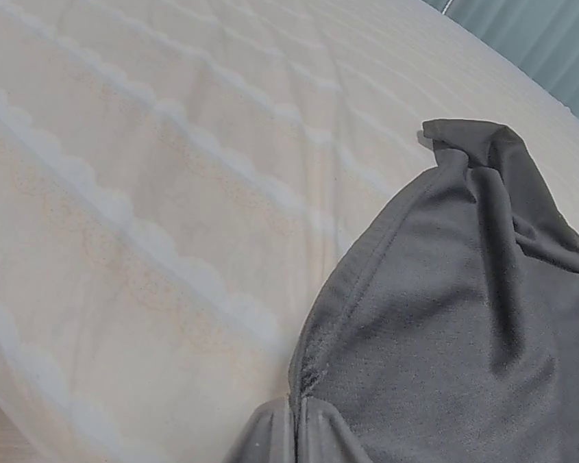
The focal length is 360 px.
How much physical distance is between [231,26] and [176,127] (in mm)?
187

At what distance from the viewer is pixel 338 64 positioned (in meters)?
0.358

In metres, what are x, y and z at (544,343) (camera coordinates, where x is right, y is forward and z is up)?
(0.161, 0.188, -0.072)

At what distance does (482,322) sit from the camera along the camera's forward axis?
191mm

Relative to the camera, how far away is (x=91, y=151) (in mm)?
175

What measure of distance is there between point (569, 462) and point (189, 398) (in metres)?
0.223

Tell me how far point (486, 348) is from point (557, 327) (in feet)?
0.333

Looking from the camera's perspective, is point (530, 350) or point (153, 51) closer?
point (530, 350)

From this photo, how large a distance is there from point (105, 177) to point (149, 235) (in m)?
0.042

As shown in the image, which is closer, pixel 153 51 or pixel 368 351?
pixel 368 351

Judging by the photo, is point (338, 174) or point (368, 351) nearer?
point (368, 351)

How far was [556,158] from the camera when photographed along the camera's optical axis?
0.502m

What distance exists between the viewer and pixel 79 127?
181 millimetres

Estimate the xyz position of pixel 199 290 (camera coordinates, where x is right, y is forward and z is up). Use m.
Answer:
(-0.040, 0.156, -0.027)

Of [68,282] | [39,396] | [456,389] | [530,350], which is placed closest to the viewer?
[39,396]

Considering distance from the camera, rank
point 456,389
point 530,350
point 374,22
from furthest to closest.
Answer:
point 374,22, point 530,350, point 456,389

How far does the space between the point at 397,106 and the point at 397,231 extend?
0.639 feet

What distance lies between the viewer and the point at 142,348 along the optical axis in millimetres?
133

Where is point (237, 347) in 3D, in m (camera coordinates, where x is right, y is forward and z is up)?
(-0.022, 0.147, -0.049)

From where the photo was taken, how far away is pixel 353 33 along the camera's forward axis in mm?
456

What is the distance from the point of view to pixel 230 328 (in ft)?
0.495

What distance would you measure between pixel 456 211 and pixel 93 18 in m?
0.340

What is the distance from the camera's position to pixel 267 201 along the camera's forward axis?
201 mm
